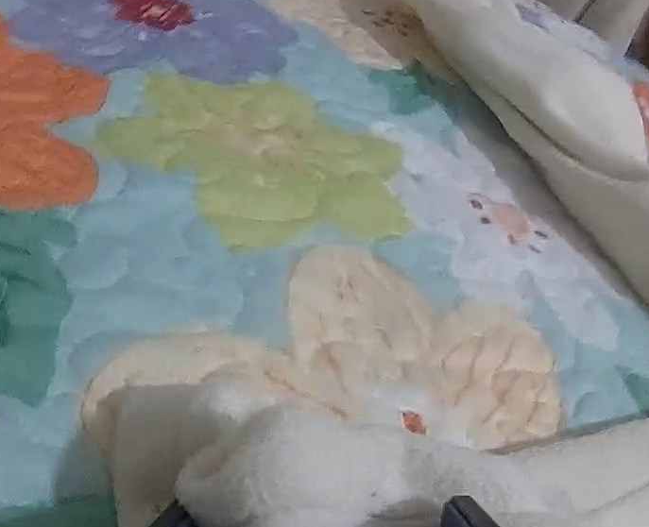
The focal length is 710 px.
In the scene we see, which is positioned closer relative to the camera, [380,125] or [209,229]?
[209,229]

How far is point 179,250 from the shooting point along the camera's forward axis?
0.222 meters

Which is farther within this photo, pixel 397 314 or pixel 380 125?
pixel 380 125

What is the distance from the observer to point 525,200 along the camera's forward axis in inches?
13.34

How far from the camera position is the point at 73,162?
0.234 meters

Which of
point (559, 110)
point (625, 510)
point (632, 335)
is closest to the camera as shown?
point (625, 510)

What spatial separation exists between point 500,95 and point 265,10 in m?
0.144

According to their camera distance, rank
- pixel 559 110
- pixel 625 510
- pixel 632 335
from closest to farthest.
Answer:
pixel 625 510 < pixel 632 335 < pixel 559 110

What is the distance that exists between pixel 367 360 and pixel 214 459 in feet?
0.279

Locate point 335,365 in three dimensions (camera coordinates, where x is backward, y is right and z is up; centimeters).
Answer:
(-21.1, 0.3, -3.1)

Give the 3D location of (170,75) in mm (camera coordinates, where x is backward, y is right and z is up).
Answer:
(-304, -68, 86)

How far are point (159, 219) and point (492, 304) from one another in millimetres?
128

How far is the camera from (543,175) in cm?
36.3

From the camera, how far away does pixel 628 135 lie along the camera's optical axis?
35.4 cm

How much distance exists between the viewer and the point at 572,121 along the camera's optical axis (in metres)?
0.351

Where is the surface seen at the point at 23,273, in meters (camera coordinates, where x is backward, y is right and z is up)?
(-0.191, -0.087, -0.001)

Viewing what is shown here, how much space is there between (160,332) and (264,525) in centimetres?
7.7

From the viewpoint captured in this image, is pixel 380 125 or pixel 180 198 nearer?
pixel 180 198

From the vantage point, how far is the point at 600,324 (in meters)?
0.285

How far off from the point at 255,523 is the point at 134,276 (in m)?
0.097

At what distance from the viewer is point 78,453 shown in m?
0.156

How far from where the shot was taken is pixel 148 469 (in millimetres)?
154

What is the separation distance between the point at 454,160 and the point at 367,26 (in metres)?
0.144
